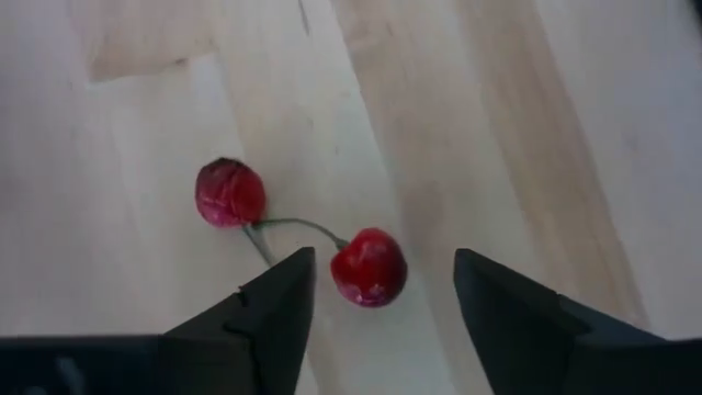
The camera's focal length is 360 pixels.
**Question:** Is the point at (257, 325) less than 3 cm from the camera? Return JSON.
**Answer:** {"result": false}

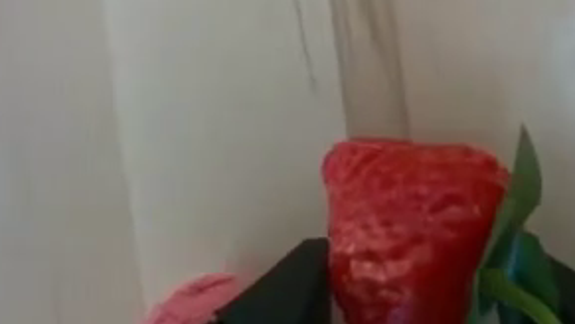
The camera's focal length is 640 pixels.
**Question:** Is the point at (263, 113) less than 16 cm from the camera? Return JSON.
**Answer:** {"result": true}

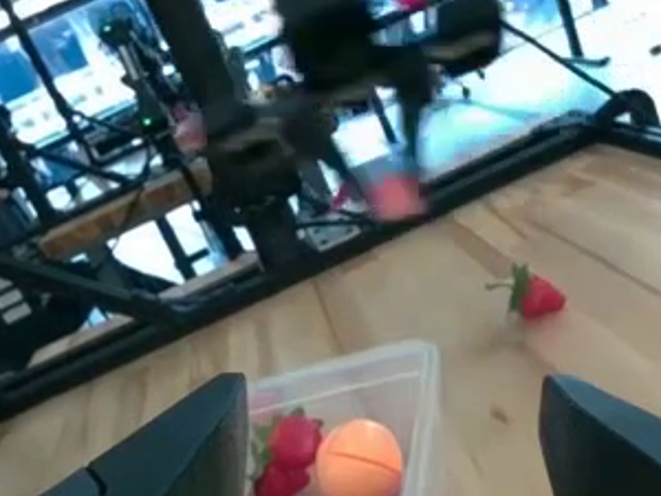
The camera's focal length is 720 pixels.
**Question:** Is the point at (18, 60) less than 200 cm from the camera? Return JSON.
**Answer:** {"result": false}

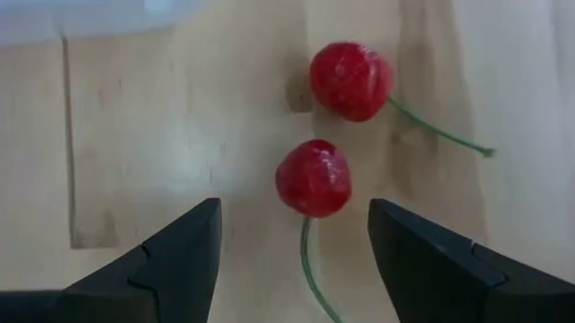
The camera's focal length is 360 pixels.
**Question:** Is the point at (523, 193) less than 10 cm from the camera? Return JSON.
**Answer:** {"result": false}

